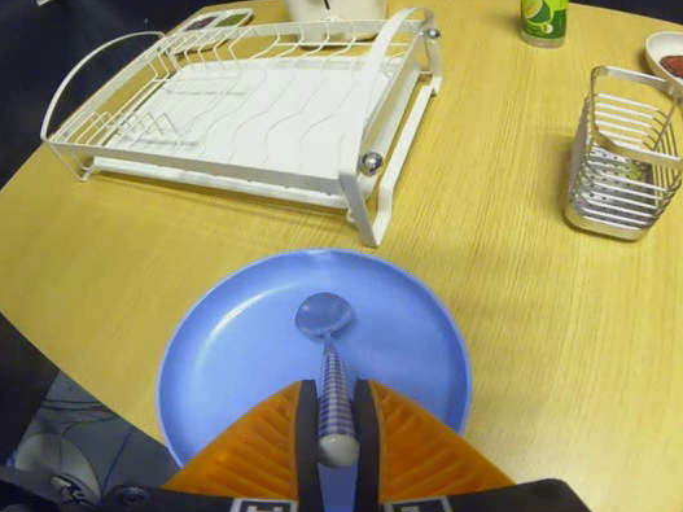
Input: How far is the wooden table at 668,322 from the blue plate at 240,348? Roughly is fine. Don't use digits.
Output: Eleven inches
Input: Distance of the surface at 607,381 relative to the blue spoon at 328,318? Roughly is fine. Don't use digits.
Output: Seven inches
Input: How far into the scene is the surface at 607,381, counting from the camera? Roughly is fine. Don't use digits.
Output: Eight inches
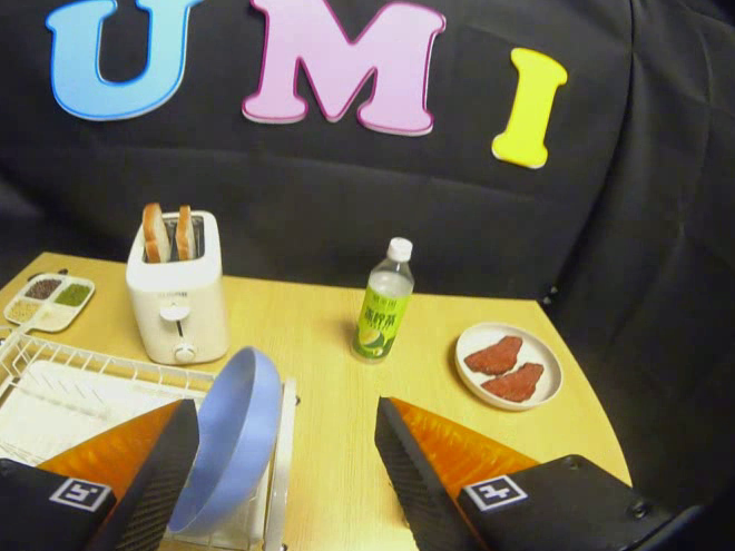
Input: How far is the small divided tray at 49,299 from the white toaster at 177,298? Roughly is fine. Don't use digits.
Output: Twelve inches
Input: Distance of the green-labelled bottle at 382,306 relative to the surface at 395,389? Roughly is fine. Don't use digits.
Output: Six inches
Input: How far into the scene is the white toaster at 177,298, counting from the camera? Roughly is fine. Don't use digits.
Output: Fifteen inches
